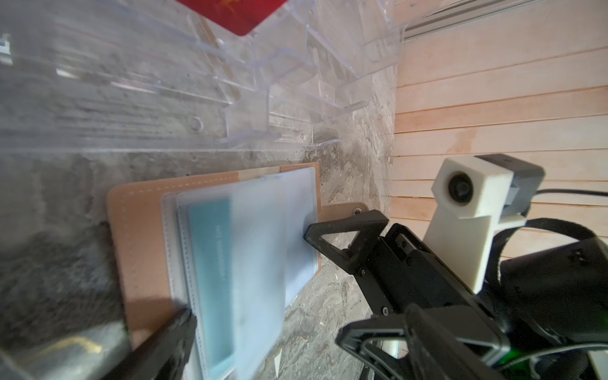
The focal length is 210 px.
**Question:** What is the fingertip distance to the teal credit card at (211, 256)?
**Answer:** approx. 5 centimeters

